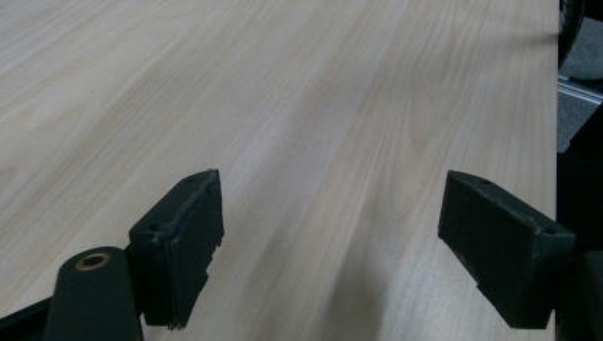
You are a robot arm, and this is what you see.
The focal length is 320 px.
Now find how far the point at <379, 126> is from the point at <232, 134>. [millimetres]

78 mm

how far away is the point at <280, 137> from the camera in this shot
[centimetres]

16.3 cm

